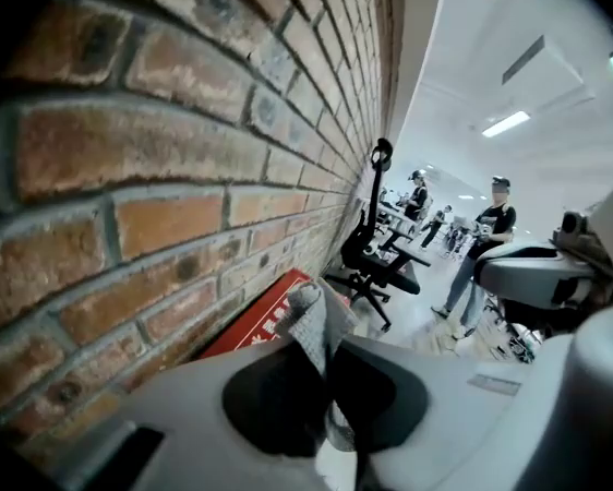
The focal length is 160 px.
I'd like the distance from the camera to pixel (312,238). [inches]
Answer:
24.7 inches.
Estimate, in the real 3D scene, the distance from pixel (424,303) to pixel (358,104). [inches]
Answer:
82.2 inches.
What's the distance between pixel (312,238) and pixel (353,299) (inches)?
Answer:
29.9 inches.
For this image, determine the depth of pixel (384,313). [inches]
Answer:
42.7 inches.
depth from camera for pixel (353,299)
[inches]
Answer:
45.7 inches.
does pixel (193,135) sit closer to the lens than pixel (358,104) does
Answer:
Yes.
Would you say pixel (424,303) is behind pixel (253,150), depth-wise, from the camera's view?
Answer:
Yes.
